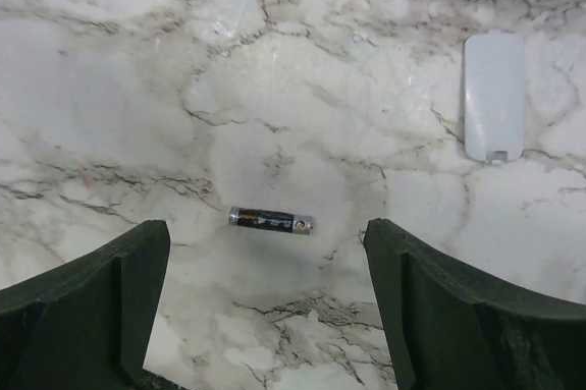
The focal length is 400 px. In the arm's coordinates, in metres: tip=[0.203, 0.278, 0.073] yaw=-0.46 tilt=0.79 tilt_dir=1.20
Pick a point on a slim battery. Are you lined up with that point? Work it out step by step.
Slim battery: pixel (247, 218)
Spot straight below the gripper: (282, 204)
Offset right in the picture: about -0.017 m
Offset up in the picture: about -0.005 m
Picture right, in the arm's axes = (cos(yaw), sin(yaw)) = (cos(-0.46), sin(-0.46)) = (0.896, -0.444)
Picture up, in the arm's axes = (-sin(yaw), cos(yaw)) = (0.444, 0.896)
Move = offset right * picture right + offset up * picture up = -0.017 * (0.896, -0.444) + (-0.005) * (0.444, 0.896) = (-0.017, 0.003) m
Goal = tip + move = (0.203, 0.278) + (-0.017, 0.003) = (0.186, 0.281) m
Distance to move = sqrt((-0.017)^2 + 0.003^2) = 0.017 m
Lined up (within 0.02 m)? 0.017 < 0.02, so yes
